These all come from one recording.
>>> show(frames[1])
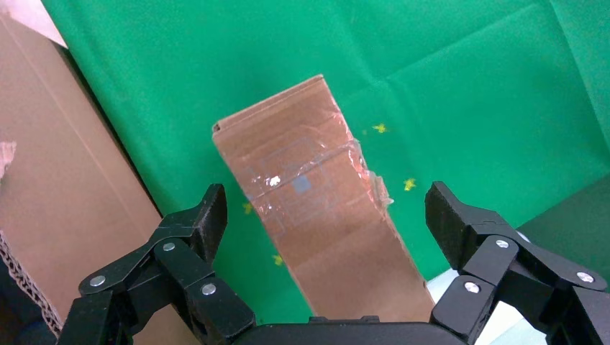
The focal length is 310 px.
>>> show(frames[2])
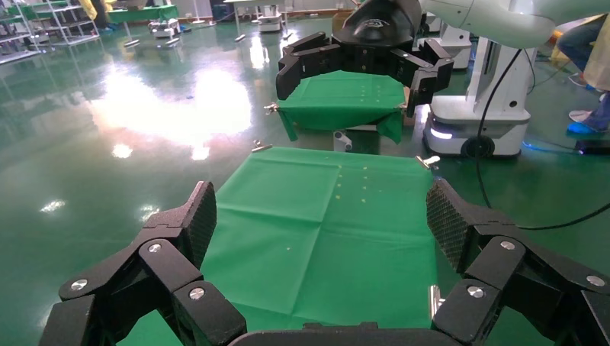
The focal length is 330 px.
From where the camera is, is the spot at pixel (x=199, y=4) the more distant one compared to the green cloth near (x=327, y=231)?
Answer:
Yep.
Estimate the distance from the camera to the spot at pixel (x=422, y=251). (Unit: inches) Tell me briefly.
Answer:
The spot at pixel (x=422, y=251) sits about 28.1 in away.
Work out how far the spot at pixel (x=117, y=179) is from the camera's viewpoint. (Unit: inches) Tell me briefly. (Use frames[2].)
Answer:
Around 81.6 in.
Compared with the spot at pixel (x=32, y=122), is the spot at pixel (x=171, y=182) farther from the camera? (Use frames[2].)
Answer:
Nope.
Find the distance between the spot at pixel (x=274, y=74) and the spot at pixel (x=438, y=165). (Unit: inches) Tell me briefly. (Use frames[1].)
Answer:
About 9.0 in apart.
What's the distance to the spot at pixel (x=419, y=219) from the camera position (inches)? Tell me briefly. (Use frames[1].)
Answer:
That's 15.7 in.
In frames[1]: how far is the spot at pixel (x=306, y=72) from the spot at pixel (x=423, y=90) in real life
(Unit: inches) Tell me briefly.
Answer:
Somewhere around 5.7 in.
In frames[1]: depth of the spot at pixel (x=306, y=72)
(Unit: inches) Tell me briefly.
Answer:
It's 13.9 in away.
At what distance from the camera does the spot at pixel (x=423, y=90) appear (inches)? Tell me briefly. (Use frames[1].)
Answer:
Estimated at 14.9 in.
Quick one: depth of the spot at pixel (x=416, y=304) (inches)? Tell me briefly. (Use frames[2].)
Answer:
It's about 23.9 in away.
